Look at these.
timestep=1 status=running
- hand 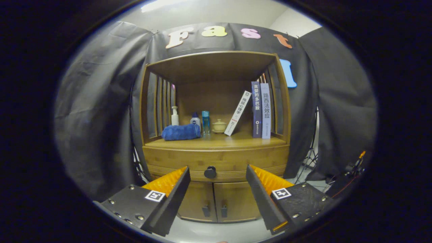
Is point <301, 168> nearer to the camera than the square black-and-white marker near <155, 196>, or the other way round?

the square black-and-white marker near <155, 196>

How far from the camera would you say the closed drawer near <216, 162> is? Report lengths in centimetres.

32.3 cm

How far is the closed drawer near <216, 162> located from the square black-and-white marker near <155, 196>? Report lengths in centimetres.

27.5 cm

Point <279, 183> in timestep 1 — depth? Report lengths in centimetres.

8.3 cm

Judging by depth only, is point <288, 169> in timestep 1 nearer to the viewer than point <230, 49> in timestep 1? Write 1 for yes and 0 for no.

0

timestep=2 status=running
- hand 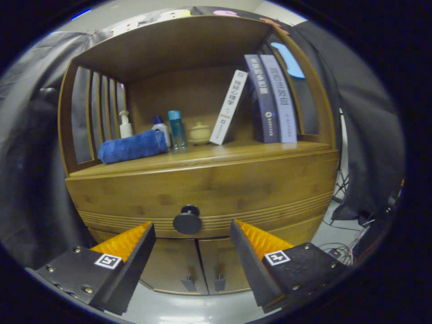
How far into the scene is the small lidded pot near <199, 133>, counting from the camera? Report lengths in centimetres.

43.1 cm

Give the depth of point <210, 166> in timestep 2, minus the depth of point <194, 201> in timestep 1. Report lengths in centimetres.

-15.0 cm

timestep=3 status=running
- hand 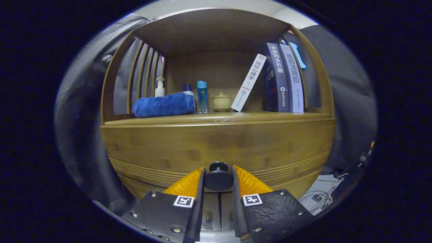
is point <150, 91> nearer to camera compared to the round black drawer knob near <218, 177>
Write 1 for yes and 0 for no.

0

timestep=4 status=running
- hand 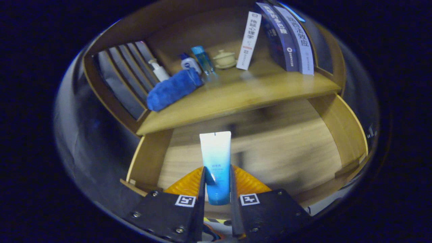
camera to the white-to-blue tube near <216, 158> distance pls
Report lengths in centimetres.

13.3 cm

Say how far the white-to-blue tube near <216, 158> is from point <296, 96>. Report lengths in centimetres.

17.0 cm

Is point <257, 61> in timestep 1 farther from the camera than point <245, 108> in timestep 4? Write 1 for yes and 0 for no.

1

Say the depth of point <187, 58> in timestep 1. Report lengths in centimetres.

35.0 cm

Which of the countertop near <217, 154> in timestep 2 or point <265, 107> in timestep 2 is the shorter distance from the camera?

the countertop near <217, 154> in timestep 2

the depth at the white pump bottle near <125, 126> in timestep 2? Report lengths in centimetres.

42.3 cm

